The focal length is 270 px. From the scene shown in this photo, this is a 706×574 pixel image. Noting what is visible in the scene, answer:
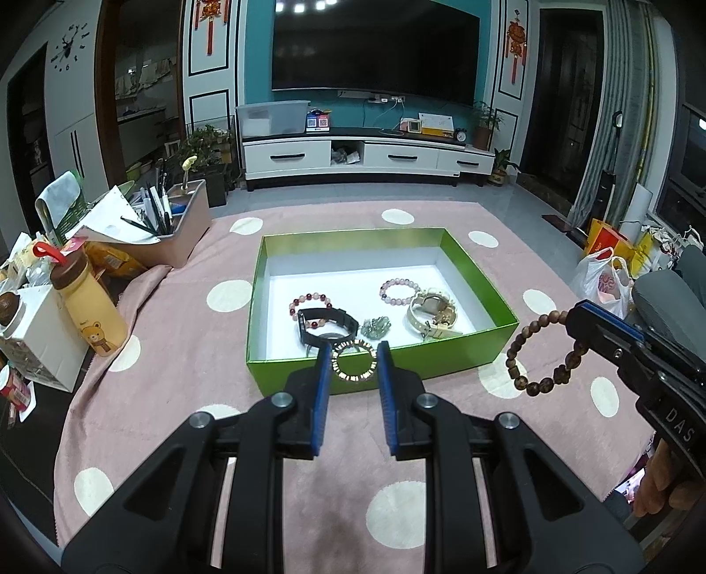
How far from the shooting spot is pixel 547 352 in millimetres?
305

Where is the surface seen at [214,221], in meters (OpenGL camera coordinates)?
(-0.307, 0.128, -0.535)

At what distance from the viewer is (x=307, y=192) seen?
176.8 centimetres

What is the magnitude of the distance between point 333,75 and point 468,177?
4.838ft

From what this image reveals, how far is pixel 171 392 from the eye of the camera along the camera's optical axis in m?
0.237

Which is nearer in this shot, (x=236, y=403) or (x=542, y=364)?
(x=236, y=403)

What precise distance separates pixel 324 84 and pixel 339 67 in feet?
0.598

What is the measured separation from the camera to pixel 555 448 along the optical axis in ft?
0.641

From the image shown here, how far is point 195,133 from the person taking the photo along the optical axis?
147.0 centimetres

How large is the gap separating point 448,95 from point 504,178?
1009 mm

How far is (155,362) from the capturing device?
0.262 m

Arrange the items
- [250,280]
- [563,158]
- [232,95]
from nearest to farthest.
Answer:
[250,280], [232,95], [563,158]

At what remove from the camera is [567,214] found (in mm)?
1918

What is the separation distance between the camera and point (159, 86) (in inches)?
87.70

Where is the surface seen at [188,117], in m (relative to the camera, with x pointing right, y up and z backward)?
(-1.252, 1.236, -1.507)

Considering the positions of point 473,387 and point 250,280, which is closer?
point 473,387

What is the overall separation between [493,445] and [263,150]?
189.6 cm
